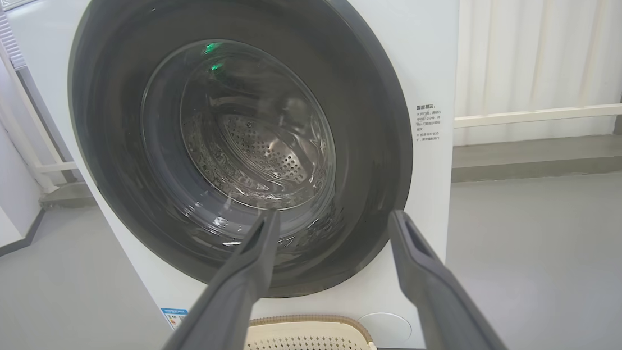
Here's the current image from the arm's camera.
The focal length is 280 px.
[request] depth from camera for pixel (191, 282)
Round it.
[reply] Roughly 55 centimetres from the viewpoint.
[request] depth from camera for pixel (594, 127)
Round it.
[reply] Roughly 120 centimetres from the viewpoint.
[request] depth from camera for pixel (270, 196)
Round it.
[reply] Roughly 49 centimetres from the viewpoint.
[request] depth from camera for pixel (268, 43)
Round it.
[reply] Roughly 32 centimetres from the viewpoint.
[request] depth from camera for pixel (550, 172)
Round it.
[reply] Roughly 107 centimetres from the viewpoint.
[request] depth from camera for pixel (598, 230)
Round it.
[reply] Roughly 75 centimetres from the viewpoint.
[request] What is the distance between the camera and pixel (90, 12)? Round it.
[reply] Looks like 34 centimetres.
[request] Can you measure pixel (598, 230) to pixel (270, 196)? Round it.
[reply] About 99 centimetres apart.
